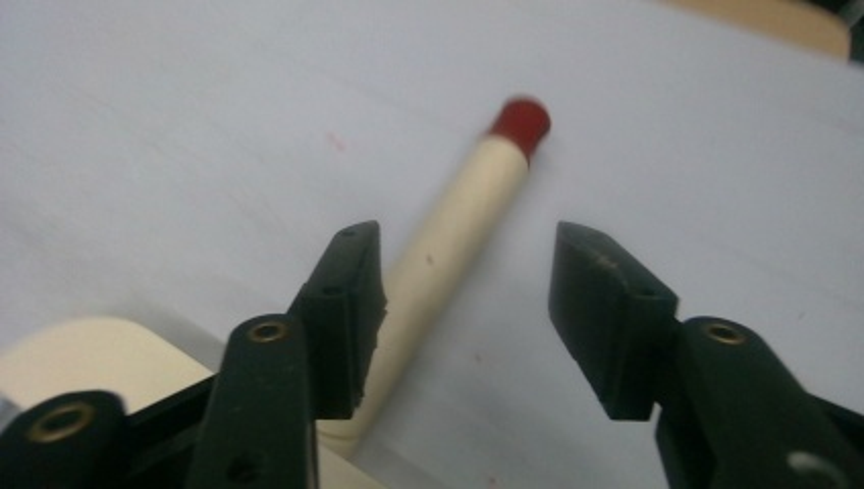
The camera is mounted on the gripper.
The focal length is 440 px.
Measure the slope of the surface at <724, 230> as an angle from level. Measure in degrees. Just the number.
0
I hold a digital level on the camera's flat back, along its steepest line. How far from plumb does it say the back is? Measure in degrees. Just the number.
60
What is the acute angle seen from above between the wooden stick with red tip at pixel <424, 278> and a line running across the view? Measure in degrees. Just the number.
59
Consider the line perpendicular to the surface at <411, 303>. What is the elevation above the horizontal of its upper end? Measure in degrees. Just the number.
85
